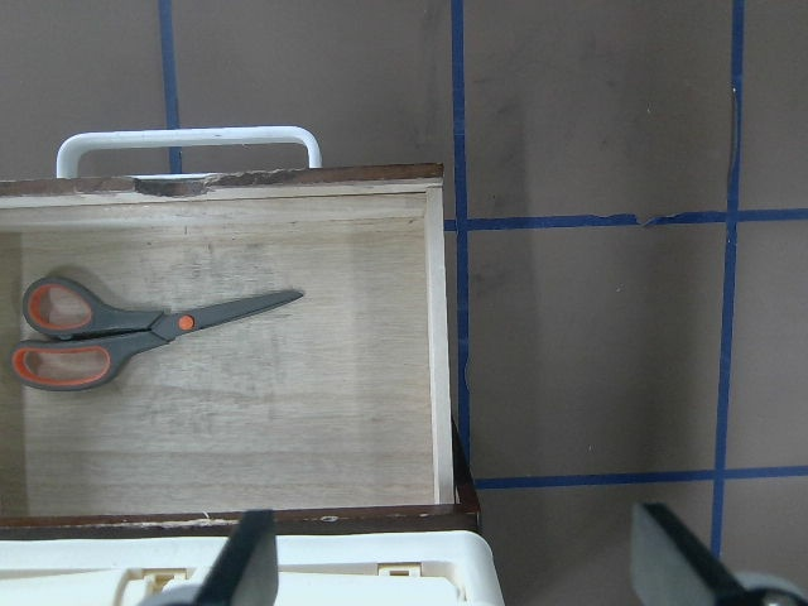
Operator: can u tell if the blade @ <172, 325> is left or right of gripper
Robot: left
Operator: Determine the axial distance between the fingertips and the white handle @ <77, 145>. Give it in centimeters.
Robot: 22.8
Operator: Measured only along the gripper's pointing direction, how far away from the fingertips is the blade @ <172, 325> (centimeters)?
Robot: 24.5
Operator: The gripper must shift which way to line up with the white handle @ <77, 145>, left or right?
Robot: left
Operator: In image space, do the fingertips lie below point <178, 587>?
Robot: no
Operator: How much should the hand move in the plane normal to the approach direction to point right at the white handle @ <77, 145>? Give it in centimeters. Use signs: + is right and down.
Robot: -22.4, -13.9
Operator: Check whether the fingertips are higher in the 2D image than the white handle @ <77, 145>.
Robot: no
